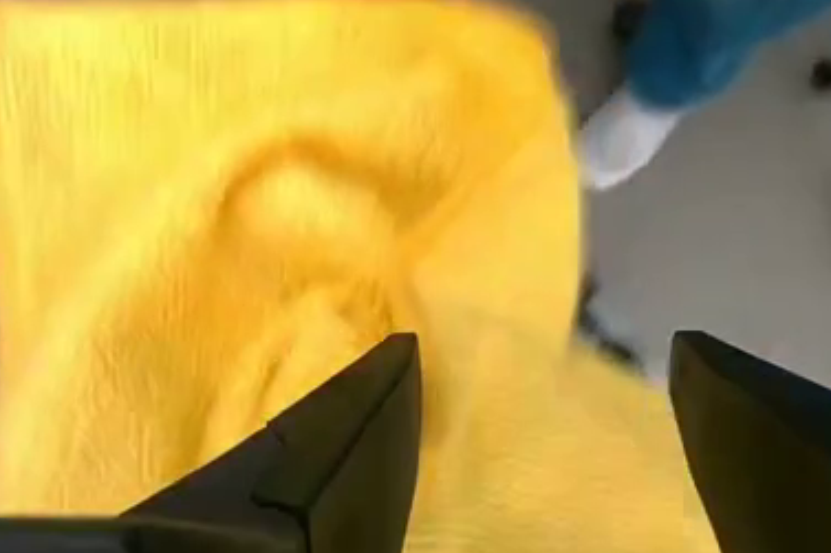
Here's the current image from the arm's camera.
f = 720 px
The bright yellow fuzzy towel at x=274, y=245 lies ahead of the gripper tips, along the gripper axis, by 1.5 inches.
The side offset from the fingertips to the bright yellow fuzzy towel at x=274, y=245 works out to 2.0 inches left.
